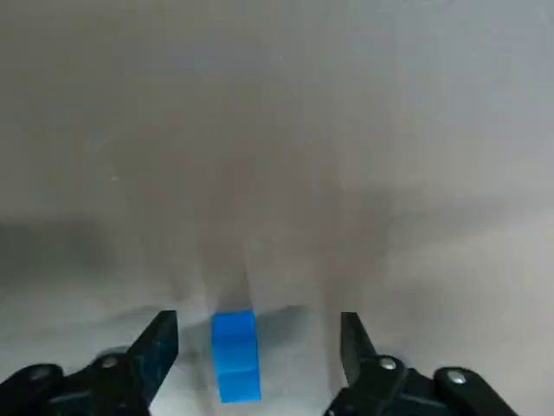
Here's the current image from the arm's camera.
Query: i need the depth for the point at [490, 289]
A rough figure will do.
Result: 18cm
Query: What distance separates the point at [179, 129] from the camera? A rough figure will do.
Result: 13cm
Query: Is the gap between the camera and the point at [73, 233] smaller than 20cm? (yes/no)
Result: Yes
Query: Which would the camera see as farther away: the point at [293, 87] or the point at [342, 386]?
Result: The point at [342, 386]
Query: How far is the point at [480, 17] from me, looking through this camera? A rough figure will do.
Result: 13cm
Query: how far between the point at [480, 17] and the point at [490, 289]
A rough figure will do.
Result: 13cm
